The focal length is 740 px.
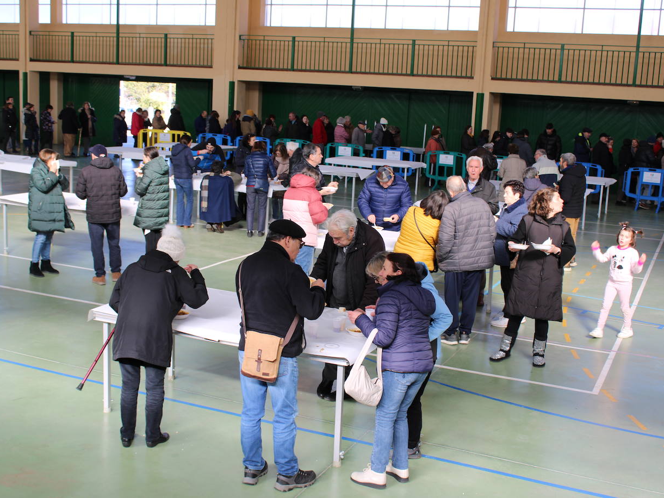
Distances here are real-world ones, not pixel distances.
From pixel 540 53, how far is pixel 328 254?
1735 centimetres

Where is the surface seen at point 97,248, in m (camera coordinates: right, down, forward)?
(-2.68, -0.01, 8.39)

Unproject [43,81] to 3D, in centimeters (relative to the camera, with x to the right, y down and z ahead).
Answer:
(-1024, -596, 2606)

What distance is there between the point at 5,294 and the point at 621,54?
58.0 feet

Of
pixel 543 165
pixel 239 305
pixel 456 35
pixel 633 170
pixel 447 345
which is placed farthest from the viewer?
pixel 456 35

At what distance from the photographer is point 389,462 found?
4444mm

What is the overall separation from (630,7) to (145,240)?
16.0m

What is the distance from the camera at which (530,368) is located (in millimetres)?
6586

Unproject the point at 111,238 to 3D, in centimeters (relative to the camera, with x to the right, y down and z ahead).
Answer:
(-255, -12, 851)

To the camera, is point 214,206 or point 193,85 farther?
point 193,85

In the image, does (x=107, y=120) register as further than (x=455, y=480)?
Yes

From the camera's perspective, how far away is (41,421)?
4.98 metres

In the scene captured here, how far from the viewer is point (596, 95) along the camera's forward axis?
62.9 ft

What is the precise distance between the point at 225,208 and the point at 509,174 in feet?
15.4

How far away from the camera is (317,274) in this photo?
18.2 ft

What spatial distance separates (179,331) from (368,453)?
1493 millimetres

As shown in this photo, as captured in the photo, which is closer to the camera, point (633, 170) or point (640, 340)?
point (640, 340)

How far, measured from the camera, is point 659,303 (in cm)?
908

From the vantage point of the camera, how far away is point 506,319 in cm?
797

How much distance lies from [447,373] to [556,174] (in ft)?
16.8

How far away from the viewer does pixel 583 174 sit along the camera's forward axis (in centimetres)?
1036

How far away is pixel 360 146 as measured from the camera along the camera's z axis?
20.0 meters

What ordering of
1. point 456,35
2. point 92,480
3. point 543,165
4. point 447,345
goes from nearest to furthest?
point 92,480
point 447,345
point 543,165
point 456,35
